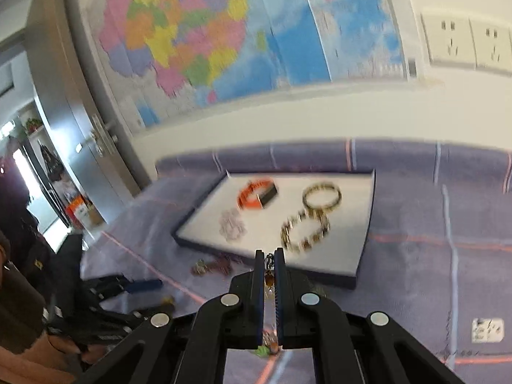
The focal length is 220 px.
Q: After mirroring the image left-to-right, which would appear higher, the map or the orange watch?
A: The map
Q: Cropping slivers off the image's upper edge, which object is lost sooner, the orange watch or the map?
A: The map
